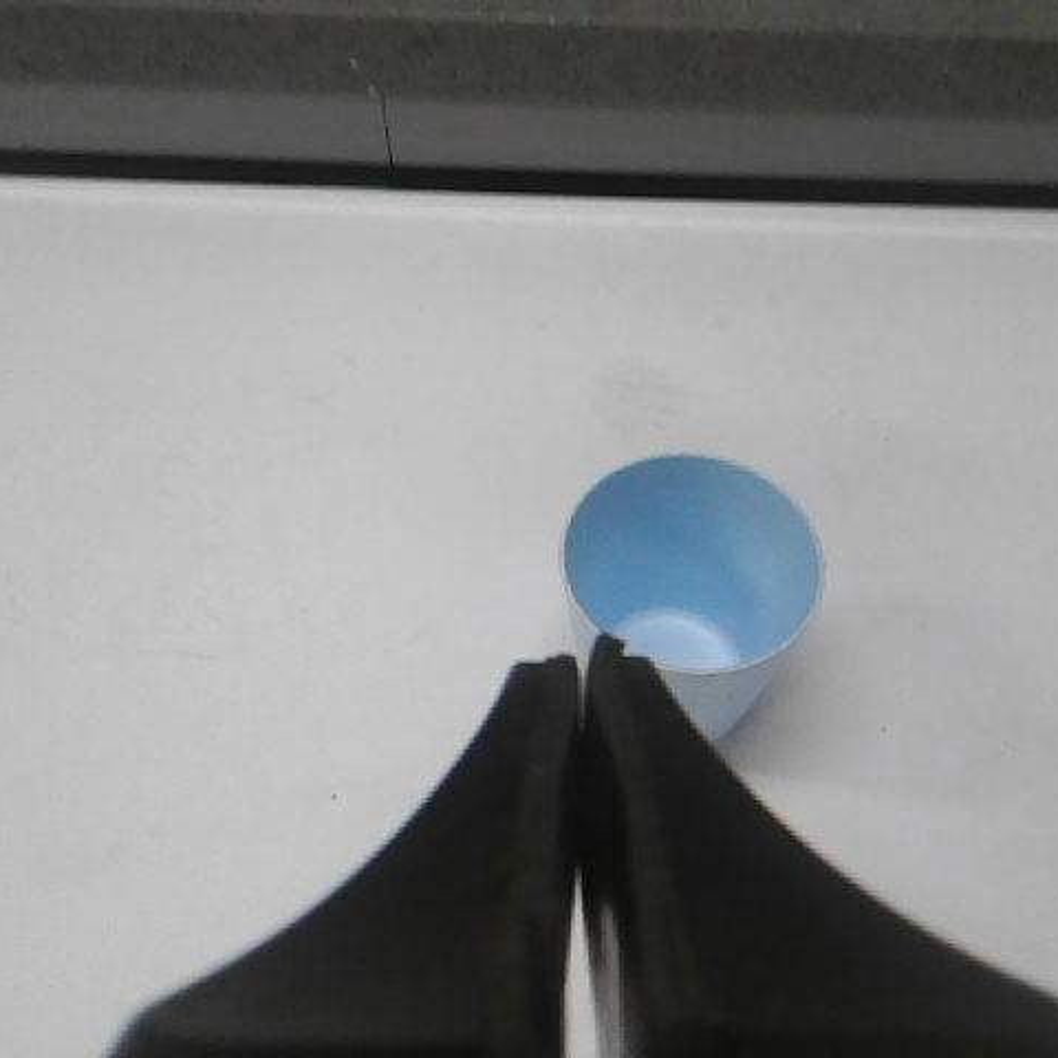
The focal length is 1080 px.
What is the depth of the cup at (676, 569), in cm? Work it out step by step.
True size ≈ 7.8 cm
Endpoints: (579, 507), (791, 642)
Size in the image = √((791 − 579)² + (642 − 507)²) = 251 px
Depth = focal length × true size / size in the image = 1080 × 7.8 / 251 = 33.6 cm
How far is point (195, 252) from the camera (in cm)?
49.9
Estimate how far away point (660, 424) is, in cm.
44.4
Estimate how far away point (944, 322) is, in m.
0.48
